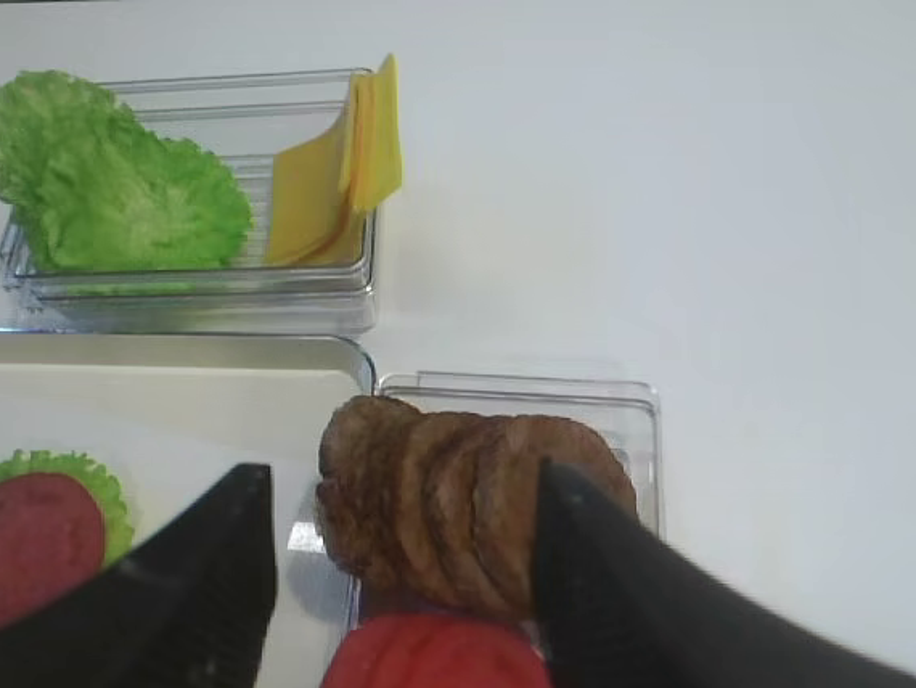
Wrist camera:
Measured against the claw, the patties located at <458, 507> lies right.
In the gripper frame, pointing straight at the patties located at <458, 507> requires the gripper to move down.
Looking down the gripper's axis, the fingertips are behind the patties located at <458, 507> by 19.0 cm.
